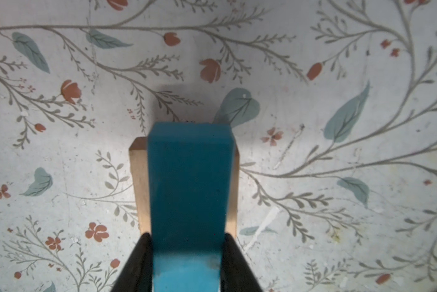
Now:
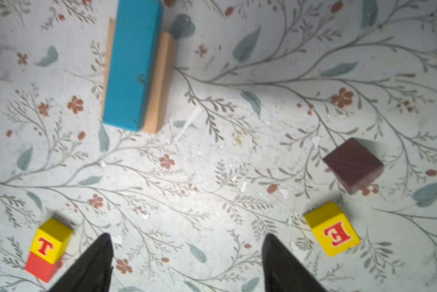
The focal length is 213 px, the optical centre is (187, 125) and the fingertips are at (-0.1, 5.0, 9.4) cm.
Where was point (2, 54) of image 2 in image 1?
out of view
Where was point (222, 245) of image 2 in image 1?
out of view
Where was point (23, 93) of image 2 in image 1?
[19, 231]
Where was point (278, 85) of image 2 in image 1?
[396, 162]
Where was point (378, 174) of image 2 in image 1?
out of view
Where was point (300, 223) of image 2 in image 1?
out of view
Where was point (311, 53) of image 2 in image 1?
out of view
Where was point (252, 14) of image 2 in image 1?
[355, 68]
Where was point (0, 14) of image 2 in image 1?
out of view
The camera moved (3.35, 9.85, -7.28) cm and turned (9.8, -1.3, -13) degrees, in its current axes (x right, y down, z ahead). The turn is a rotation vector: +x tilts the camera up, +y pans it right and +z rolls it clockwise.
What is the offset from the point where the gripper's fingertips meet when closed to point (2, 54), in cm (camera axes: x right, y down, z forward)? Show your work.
In image 1: out of view, so can't triangulate
Estimated depth ≈ 21.4 cm
Right of the camera ≈ -18.6 cm
Down from the camera ≈ -6.7 cm
From the fingertips = (right, down, depth) - fingertips = (-18.6, -6.7, 21.4) - (-0.1, 5.0, 9.4) = (-18.5, -11.7, 12.0) cm
Between the fingers? no
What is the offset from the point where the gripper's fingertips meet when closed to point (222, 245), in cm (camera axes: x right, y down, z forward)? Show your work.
In image 1: out of view, so can't triangulate
Estimated depth ≈ 21.3 cm
Right of the camera ≈ 3.5 cm
Down from the camera ≈ 11.3 cm
From the fingertips = (right, down, depth) - fingertips = (3.5, 11.3, 21.3) - (-0.1, 5.0, 9.4) = (3.6, 6.3, 11.9) cm
Between the fingers? no
